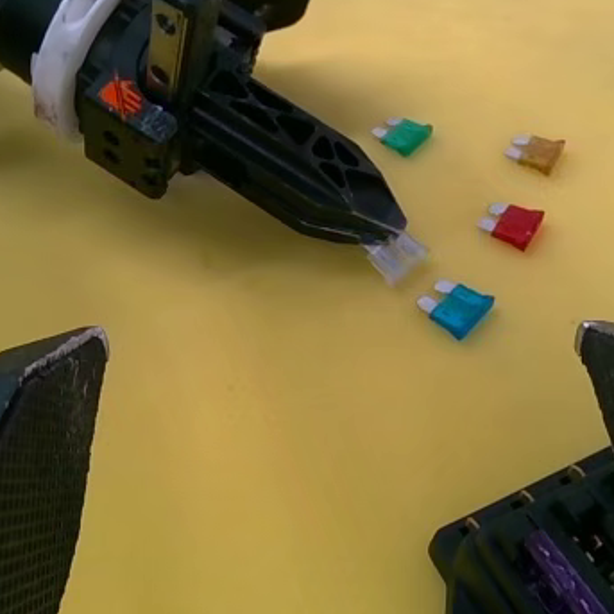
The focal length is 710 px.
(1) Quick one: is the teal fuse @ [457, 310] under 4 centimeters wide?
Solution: yes
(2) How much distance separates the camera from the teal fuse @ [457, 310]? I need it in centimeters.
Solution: 22.7 centimeters
